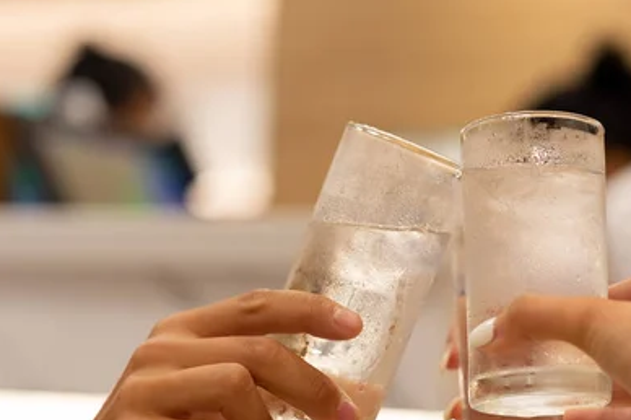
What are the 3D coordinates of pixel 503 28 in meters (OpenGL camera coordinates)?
(0.61, 0.59, -3.50)

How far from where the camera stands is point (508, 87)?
348cm

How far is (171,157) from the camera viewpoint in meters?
2.62

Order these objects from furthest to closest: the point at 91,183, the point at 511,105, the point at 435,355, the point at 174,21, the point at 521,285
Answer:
the point at 174,21
the point at 511,105
the point at 91,183
the point at 435,355
the point at 521,285

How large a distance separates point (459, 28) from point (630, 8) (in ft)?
1.80

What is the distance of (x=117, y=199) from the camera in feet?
6.96

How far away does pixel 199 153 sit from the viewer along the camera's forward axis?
190 inches

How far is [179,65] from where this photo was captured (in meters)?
4.89

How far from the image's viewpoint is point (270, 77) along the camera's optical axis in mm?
3835

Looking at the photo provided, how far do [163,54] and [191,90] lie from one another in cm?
21

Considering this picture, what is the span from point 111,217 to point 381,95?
2.35 meters

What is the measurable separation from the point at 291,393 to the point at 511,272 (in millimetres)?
146

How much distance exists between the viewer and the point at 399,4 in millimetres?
3642

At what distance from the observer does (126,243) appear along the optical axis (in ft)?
4.17

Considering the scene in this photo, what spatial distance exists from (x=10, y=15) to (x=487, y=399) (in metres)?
4.86

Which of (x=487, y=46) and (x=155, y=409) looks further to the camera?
(x=487, y=46)

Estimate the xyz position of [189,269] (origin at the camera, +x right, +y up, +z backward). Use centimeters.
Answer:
(-15, -7, -127)

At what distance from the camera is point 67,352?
1287mm

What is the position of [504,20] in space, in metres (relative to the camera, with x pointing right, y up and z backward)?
(0.62, 0.62, -3.50)

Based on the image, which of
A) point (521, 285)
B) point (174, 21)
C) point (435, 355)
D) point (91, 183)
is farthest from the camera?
point (174, 21)

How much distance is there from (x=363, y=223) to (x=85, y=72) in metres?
2.45

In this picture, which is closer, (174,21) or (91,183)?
(91,183)

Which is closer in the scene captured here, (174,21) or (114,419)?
(114,419)
